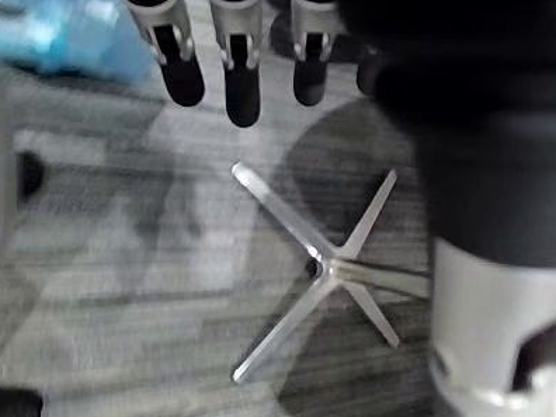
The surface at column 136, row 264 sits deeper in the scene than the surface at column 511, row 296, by 542 mm.
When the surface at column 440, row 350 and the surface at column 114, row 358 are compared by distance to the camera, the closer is the surface at column 440, row 350.
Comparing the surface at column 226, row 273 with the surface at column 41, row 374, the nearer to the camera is the surface at column 41, row 374.
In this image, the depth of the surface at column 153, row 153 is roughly 615 mm.
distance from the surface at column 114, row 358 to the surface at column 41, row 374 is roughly 86 mm
